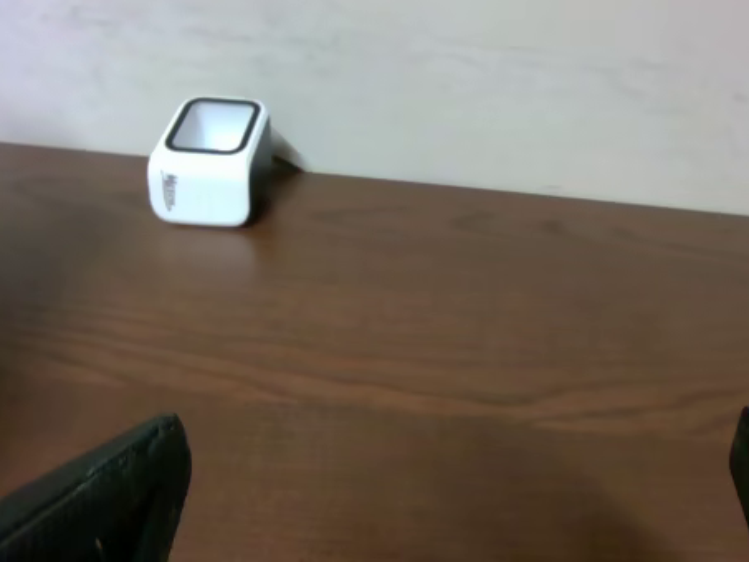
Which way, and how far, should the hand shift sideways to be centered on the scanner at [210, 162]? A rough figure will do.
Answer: Left 21 cm
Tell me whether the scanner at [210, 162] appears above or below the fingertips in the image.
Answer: Above
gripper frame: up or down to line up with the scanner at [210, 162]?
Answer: Down
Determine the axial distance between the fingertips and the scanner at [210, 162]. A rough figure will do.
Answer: About 37 cm
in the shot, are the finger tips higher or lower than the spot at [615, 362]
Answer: Lower
